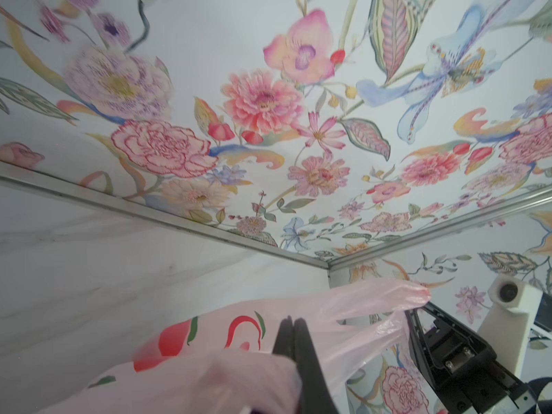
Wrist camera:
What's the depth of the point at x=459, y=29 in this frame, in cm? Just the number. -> 27
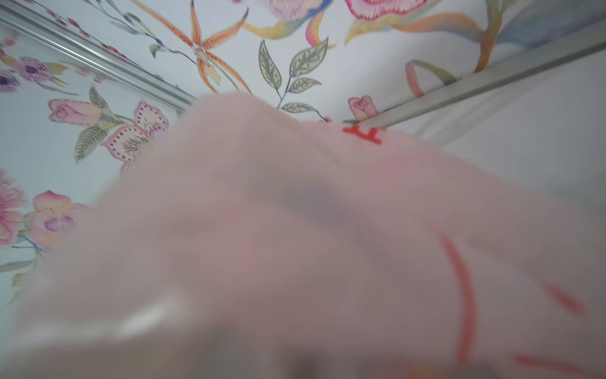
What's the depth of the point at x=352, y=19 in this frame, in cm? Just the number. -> 25
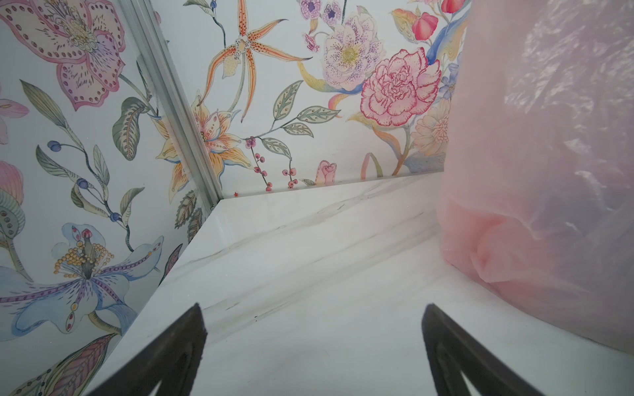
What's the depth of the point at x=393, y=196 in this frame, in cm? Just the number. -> 41
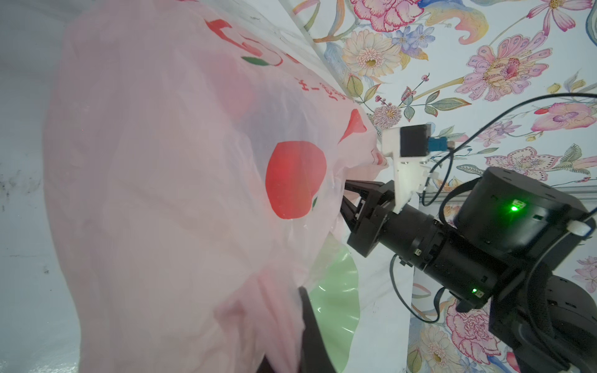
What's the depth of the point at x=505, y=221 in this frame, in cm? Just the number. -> 17
